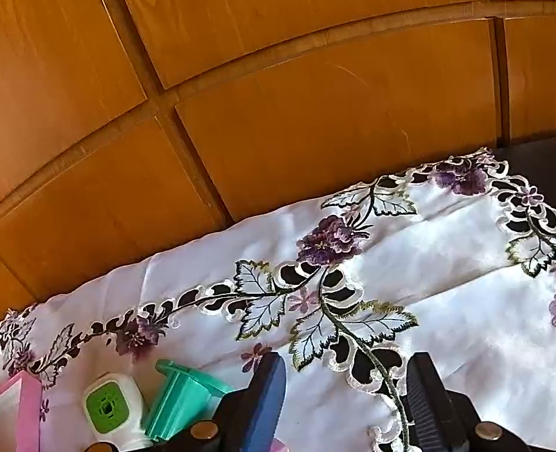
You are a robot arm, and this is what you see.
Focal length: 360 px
Operator: Which is closer to where the photo was taken from, pixel column 473, row 107 or pixel column 484, row 183?
1) pixel column 484, row 183
2) pixel column 473, row 107
Robot: 1)
Operator: What's the camera depth reading for pixel column 517, row 210?
1) 273 mm
2) 138 mm
Robot: 1)
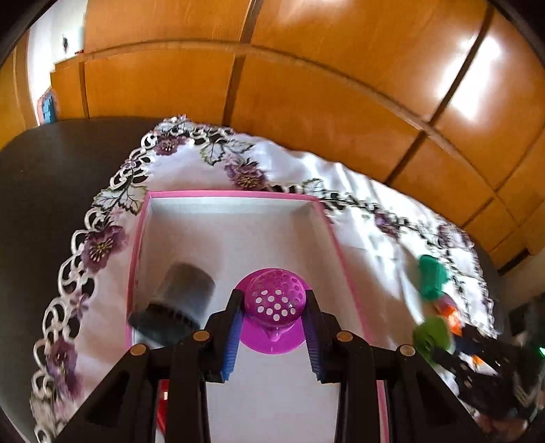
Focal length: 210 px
Operator: Which is closer to where the photo was taken from, pixel column 239, row 354 or pixel column 395, row 311?
1) pixel column 395, row 311
2) pixel column 239, row 354
Robot: 2)
Operator: What's the camera depth reading for pixel column 352, row 363?
1) 107 mm
2) 55 mm
Robot: 2)
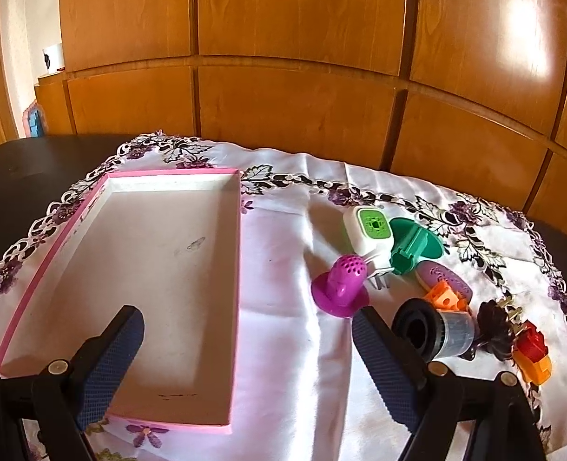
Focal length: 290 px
Operator: Which is closer to where the photo was taken from, pixel column 331, row 290 or pixel column 423, row 74?
1) pixel column 423, row 74
2) pixel column 331, row 290
Robot: 2)
Operator: What's the camera depth reading for pixel column 219, row 88?
1) 485 mm
2) 851 mm
Robot: 1)
